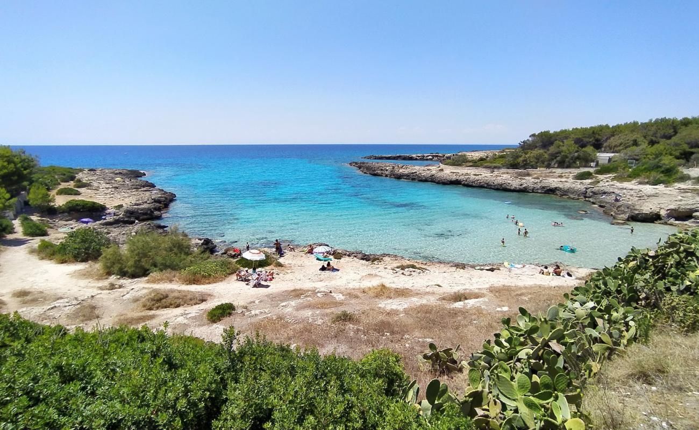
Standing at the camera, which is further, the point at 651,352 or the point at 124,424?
the point at 651,352

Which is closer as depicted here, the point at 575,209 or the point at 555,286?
the point at 555,286

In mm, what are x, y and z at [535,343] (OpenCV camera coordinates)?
(3794, 2619, 6410)

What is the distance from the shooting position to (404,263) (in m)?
22.9

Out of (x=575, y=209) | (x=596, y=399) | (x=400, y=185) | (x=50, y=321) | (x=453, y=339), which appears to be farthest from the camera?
(x=400, y=185)

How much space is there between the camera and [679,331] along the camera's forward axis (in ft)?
22.0

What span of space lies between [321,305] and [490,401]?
9684 mm

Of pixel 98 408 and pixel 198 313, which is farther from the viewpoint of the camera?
pixel 198 313

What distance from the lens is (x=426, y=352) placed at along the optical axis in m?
8.77

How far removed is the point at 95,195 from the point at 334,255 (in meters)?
39.5

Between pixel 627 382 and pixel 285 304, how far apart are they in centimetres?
1221

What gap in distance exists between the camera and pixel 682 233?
9.98 meters

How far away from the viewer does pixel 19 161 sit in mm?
31641

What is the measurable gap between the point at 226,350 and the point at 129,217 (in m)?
34.8

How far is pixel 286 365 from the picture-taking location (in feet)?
19.1

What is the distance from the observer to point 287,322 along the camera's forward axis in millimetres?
12094

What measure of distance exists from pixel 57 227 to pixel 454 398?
37050 millimetres

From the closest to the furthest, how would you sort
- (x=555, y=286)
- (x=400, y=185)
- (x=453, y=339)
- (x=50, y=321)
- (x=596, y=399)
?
(x=596, y=399) → (x=453, y=339) → (x=50, y=321) → (x=555, y=286) → (x=400, y=185)

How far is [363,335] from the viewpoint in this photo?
418 inches

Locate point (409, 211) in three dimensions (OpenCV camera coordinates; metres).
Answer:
(7.76, -0.45, 40.62)

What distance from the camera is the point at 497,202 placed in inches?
1797

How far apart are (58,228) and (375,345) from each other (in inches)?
1304

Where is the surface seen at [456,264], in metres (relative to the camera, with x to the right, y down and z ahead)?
(7.81, 3.58, 22.84)
